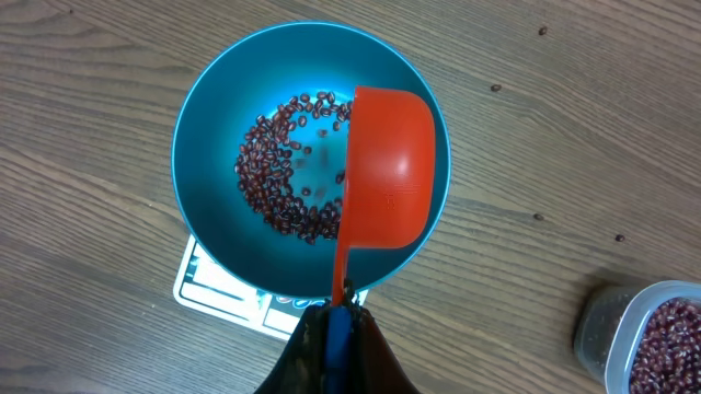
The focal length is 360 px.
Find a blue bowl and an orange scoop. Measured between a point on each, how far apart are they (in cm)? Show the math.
Blue bowl: at (302, 56), depth ≈ 23.9 cm
Orange scoop: at (390, 162), depth ≈ 10.6 cm
Gap in the image plane ≈ 9.4 cm
Depth gap = 23.9 - 10.6 = 13.3 cm
Straight-line distance = sqrt(gap in the image plane^2 + depth gap^2) = sqrt(9.4^2 + 13.3^2) = 16.3 cm
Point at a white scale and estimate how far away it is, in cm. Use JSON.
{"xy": [210, 291], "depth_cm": 29.3}
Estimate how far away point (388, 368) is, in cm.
6.2
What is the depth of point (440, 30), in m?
0.322
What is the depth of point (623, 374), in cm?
25.7
